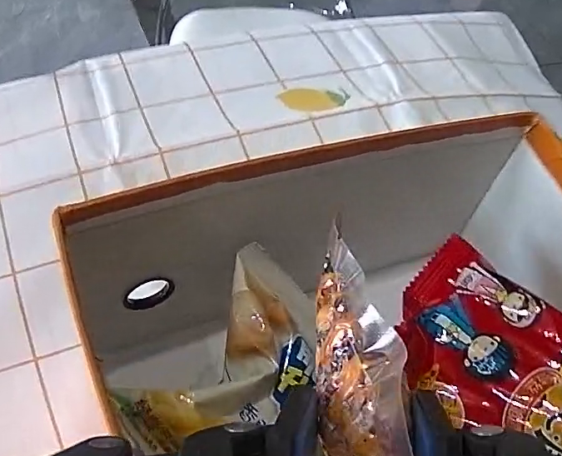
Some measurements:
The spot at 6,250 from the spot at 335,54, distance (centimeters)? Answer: Straight line: 27.2 centimeters.
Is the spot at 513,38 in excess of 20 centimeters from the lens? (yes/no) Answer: Yes.
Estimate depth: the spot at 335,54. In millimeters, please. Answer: The camera is 449 millimeters from the spot at 335,54.
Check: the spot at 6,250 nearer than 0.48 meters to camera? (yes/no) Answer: Yes.
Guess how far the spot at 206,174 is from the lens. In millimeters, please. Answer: Depth: 211 millimeters.
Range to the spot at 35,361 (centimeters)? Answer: Roughly 28.1 centimeters from the viewpoint.
